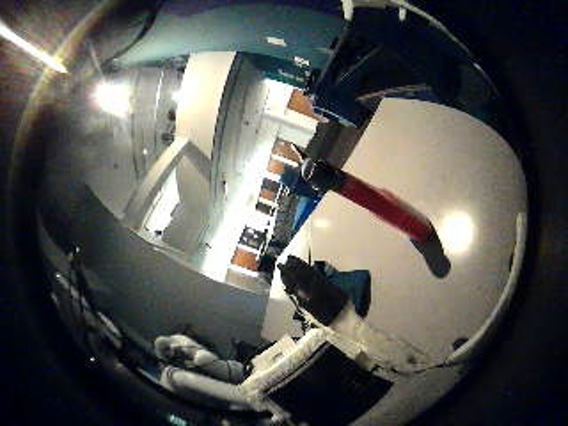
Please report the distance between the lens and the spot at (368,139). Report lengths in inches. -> Depth: 19.6 in.
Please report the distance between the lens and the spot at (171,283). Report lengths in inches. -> About 63.8 in from the camera.
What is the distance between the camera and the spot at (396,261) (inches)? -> It's roughly 9.2 in from the lens.
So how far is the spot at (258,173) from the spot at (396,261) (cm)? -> roughly 680.6 cm
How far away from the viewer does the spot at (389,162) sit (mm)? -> Roughly 345 mm.
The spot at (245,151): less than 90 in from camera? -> No
